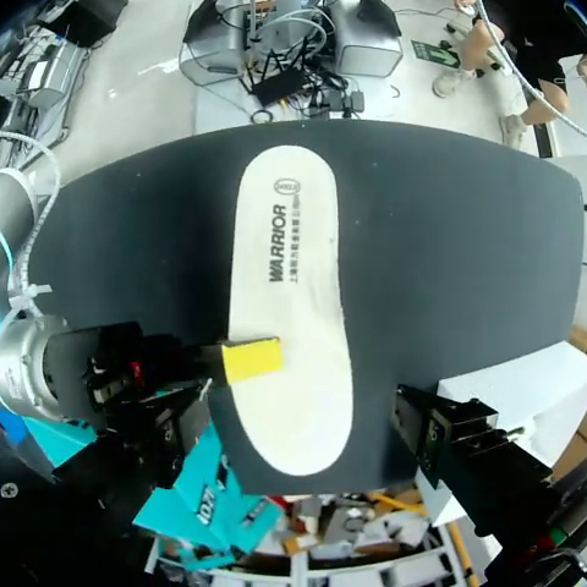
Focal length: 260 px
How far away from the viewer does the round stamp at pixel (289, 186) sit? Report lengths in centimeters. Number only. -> 15.9
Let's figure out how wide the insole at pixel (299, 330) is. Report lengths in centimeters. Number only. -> 7.4
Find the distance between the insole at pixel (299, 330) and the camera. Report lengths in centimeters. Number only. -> 16.7
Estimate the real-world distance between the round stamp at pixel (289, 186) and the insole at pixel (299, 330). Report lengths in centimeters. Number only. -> 9.5
